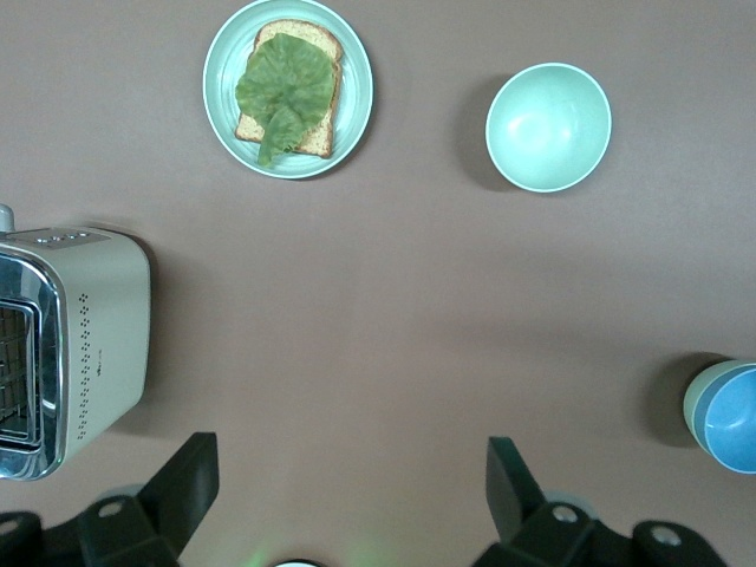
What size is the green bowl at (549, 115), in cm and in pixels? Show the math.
Real span ≈ 13.7 cm
Opposite edges: (548, 63), (548, 191)
Span in pixels = 191 - 63 = 128 px
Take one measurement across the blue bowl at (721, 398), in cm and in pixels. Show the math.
Real span ≈ 11.6 cm
Opposite edges: (719, 364), (719, 462)
Span in pixels = 462 - 364 = 98 px
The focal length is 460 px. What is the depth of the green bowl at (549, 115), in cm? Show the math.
Depth = focal length * real span / span in pixels = 460 * 13.7 / 128 = 49.2 cm
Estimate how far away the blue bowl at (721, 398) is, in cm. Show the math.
Depth = focal length * real span / span in pixels = 460 * 11.6 / 98 = 54.4 cm
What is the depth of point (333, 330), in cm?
61.2
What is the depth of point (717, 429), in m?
0.573
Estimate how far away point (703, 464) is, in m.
0.623
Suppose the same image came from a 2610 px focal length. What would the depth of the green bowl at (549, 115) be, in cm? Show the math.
Depth = focal length * real span / span in pixels = 2610 * 13.7 / 128 = 279.4 cm
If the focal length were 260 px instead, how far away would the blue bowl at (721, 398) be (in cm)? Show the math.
Depth = focal length * real span / span in pixels = 260 * 11.6 / 98 = 30.8 cm
